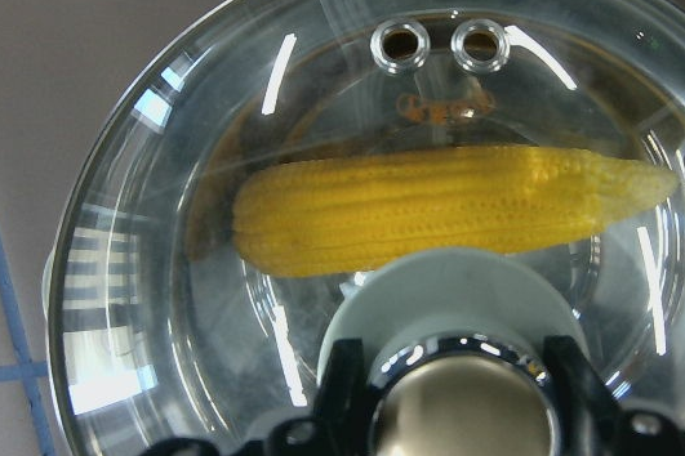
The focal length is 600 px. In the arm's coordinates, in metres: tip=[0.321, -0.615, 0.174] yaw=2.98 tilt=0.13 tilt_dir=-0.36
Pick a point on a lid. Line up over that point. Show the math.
Lid: at (421, 47)
Going straight down, the gripper lands at: (453, 369)
Offset right in the image ~ -0.013 m
Offset up in the image ~ 0.091 m
Image right, in the arm's axes = (cos(yaw), sin(yaw)) = (cos(2.98), sin(2.98)) = (-0.987, 0.161)
Image up, in the arm's axes = (-sin(yaw), cos(yaw)) = (-0.161, -0.987)
Move = offset right * image right + offset up * image up = -0.013 * (-0.987, 0.161) + 0.091 * (-0.161, -0.987) = (-0.002, -0.092) m
New position = tip + move = (0.321, -0.615) + (-0.002, -0.092) = (0.319, -0.707) m
Length of the move = sqrt((-0.002)**2 + (-0.092)**2) = 0.092 m
Lined up to begin with (within 0.02 m)? 0.092 >= 0.02, so no
